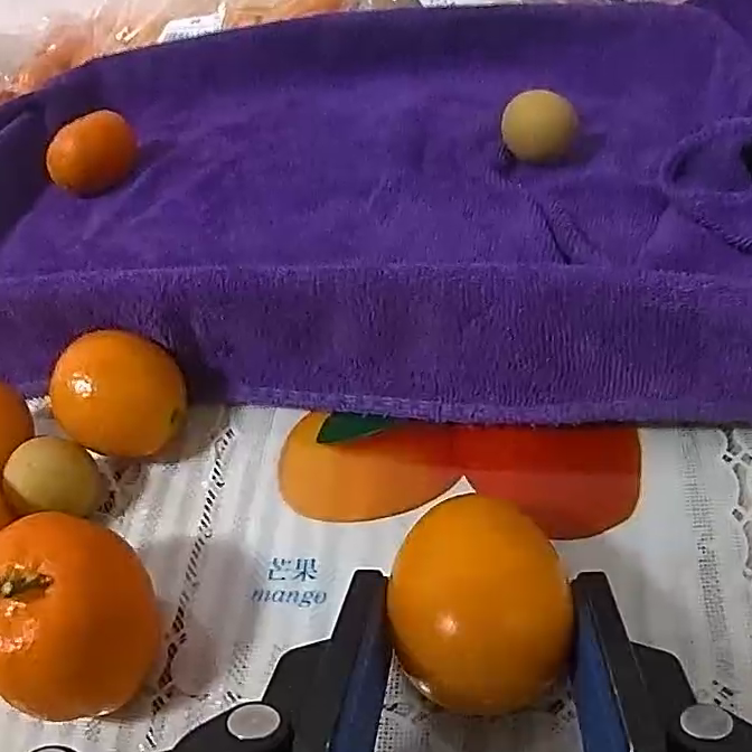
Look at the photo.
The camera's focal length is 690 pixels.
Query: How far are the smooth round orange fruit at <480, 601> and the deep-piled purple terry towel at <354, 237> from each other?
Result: 14 cm
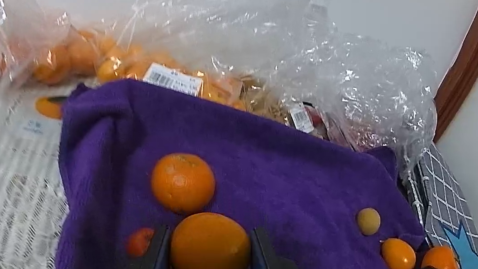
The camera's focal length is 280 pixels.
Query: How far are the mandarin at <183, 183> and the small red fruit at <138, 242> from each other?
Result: 5 cm
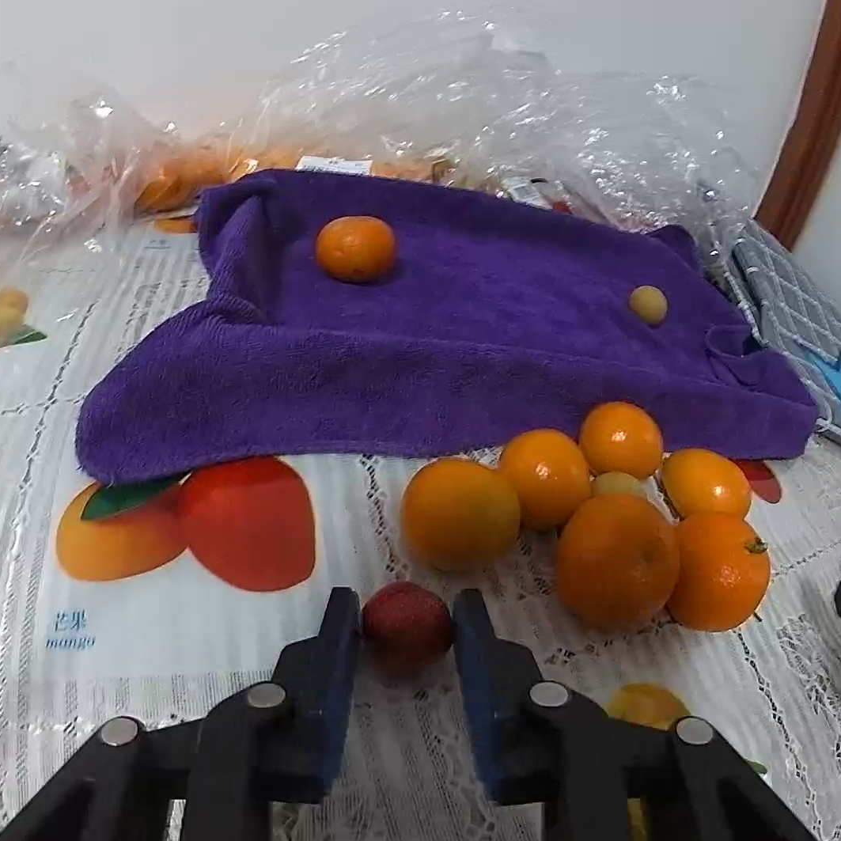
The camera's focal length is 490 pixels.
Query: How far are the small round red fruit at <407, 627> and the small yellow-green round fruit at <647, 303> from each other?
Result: 27 cm
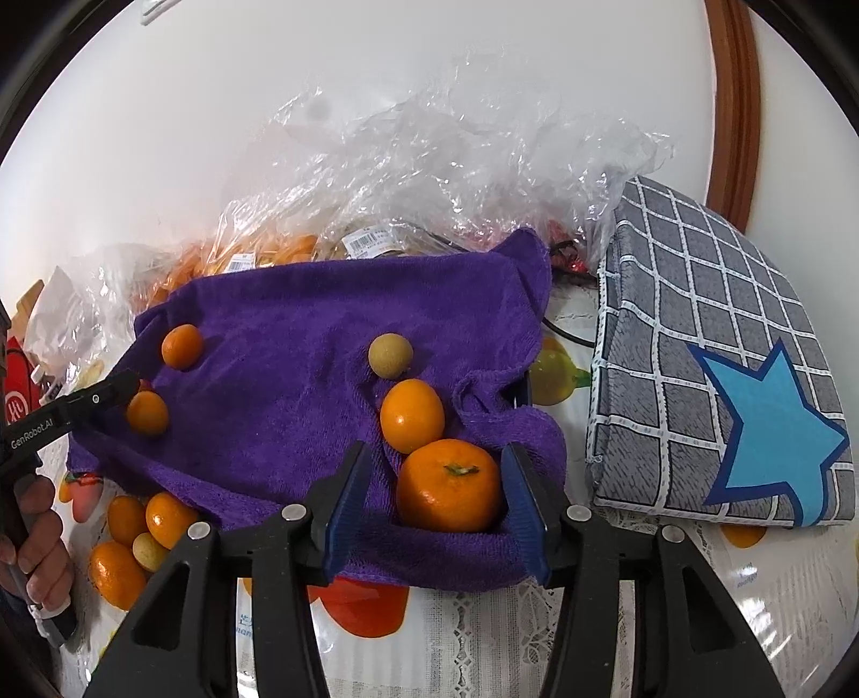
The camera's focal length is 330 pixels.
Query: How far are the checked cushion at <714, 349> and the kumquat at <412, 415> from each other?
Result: 20 cm
